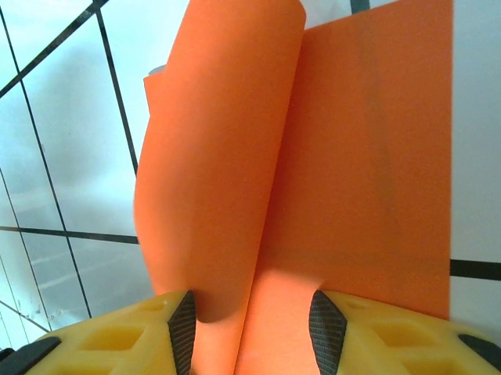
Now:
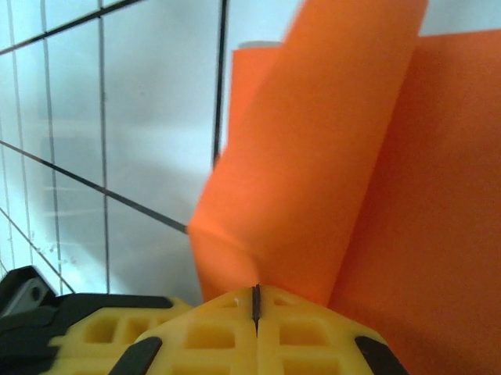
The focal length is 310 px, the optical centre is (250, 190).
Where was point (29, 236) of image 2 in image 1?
[16, 307]
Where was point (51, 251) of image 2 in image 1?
[38, 312]
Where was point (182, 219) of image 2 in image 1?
[129, 233]
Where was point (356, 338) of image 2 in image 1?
on the gripper
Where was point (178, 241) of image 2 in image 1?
[132, 253]
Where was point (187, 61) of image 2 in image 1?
[93, 94]
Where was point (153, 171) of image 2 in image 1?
[96, 199]
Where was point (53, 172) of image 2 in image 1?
[21, 234]
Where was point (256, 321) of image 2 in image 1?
on the gripper
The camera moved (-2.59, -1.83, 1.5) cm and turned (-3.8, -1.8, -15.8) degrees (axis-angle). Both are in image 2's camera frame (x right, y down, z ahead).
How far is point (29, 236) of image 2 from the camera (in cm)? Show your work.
In image 1: (16, 307)
Lens distortion: small
Corrected for the turn = (16, 307) rotated by (3.8, 1.8, 15.8) degrees = (15, 218)
Parallax in y = 218 − 236 = -18 px
Pixels from centre = 218 − 190 = 28 px
Depth = (focal length × move down − pixels from centre × move ahead) ÷ parallax = (310 × (-1.83) − 28 × 1.5) ÷ (-18) = (-567.3 − 42) ÷ (-18) = -609.3 ÷ (-18) = 33.8 cm
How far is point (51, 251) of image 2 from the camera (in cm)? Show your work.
In image 1: (38, 312)
Lens distortion: small
Corrected for the turn = (38, 312) rotated by (3.8, 1.8, 15.8) degrees = (34, 229)
Parallax in y = 229 − 251 = -22 px
Pixels from centre = 229 − 190 = 39 px
Depth = (focal length × move down − pixels from centre × move ahead) ÷ parallax = (310 × (-1.83) − 39 × 1.5) ÷ (-22) = (-567.3 − 58.5) ÷ (-22) = -625.8 ÷ (-22) = 28.4 cm
